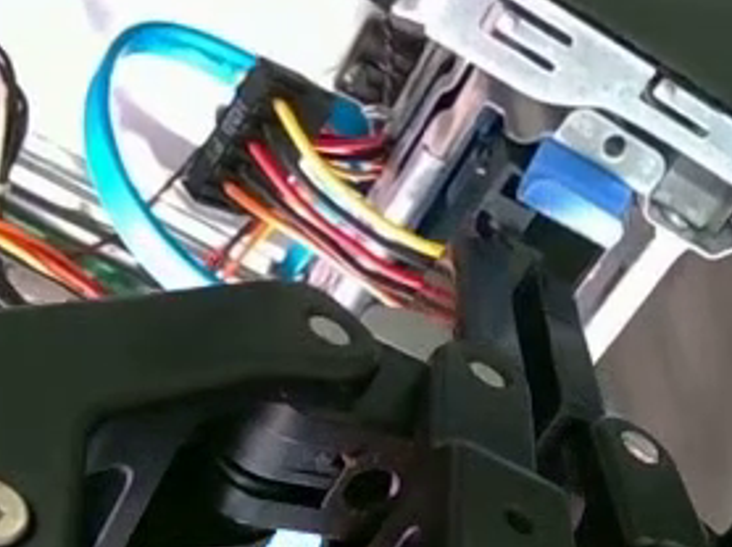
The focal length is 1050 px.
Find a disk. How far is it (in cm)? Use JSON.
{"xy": [562, 193], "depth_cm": 15.4}
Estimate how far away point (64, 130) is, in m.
0.32
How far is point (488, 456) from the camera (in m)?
0.10
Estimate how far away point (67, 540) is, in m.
0.07
